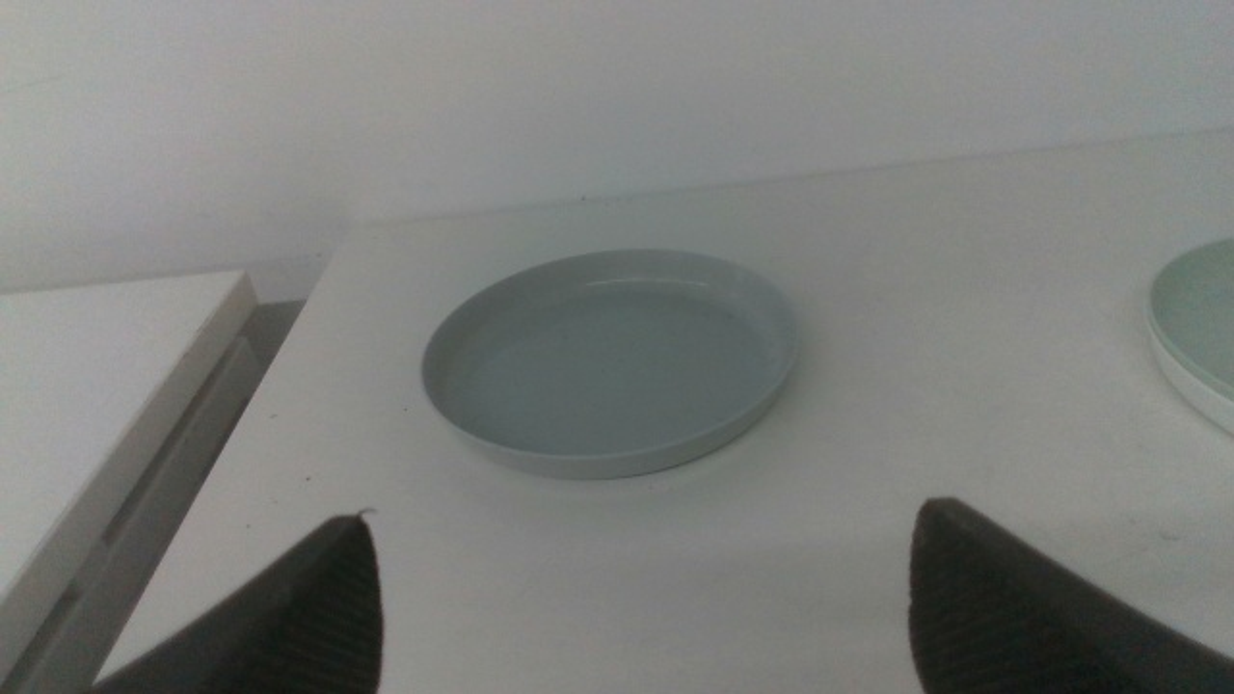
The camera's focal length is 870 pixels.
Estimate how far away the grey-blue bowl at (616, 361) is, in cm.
41.6
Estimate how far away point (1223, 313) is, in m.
0.415
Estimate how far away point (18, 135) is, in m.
0.579
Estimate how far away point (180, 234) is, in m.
0.621
